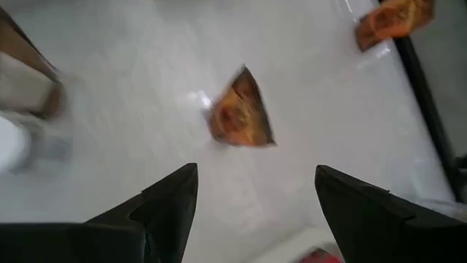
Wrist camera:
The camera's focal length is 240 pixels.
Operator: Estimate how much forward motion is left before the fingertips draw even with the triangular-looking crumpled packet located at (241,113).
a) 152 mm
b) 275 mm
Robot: a) 152 mm
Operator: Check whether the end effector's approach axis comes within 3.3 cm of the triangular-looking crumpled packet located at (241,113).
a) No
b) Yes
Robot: b) Yes
